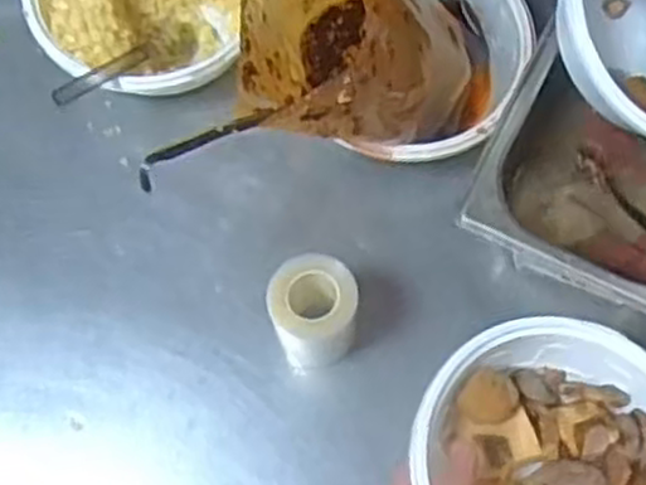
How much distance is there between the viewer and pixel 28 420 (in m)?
0.63

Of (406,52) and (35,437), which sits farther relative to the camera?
(35,437)

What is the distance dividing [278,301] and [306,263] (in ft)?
0.09

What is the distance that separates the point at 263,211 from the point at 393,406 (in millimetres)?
165

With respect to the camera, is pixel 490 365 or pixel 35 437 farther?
pixel 35 437

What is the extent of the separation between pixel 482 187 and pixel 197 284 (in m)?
0.21

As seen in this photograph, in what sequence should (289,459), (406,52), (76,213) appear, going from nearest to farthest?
(406,52) → (289,459) → (76,213)

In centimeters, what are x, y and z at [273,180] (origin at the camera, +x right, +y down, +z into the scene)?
(-3.5, -4.5, 67.8)

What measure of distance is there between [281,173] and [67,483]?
0.25m

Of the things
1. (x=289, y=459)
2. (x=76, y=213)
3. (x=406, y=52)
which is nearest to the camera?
(x=406, y=52)

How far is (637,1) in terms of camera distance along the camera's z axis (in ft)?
1.98

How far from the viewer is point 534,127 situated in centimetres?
65.7

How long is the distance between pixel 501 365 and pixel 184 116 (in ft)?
1.01

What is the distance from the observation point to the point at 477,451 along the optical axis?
1.773 feet

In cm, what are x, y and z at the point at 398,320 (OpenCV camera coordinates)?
(5.2, 5.3, 64.2)

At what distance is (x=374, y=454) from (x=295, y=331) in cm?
11.7

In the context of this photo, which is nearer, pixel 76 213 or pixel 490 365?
pixel 490 365

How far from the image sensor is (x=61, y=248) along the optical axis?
675 millimetres

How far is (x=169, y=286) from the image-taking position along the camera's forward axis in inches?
25.68

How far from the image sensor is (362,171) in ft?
2.21

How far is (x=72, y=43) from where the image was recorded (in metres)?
0.66

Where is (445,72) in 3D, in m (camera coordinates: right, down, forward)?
(0.083, -0.116, 0.629)

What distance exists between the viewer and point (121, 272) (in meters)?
0.66
